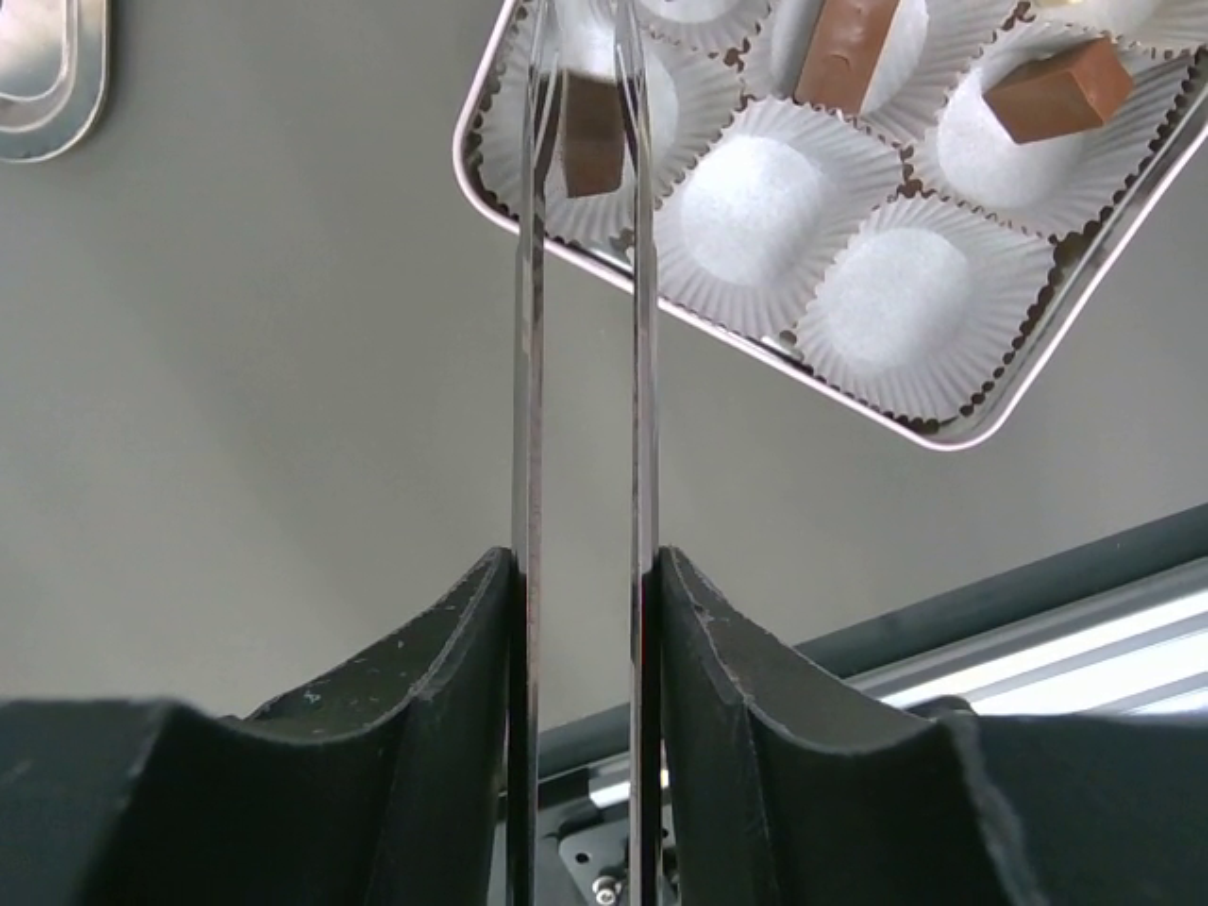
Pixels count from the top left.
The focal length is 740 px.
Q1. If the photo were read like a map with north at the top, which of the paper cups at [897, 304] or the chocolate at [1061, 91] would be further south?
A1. the paper cups

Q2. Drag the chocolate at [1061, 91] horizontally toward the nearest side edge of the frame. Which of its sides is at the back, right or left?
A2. left

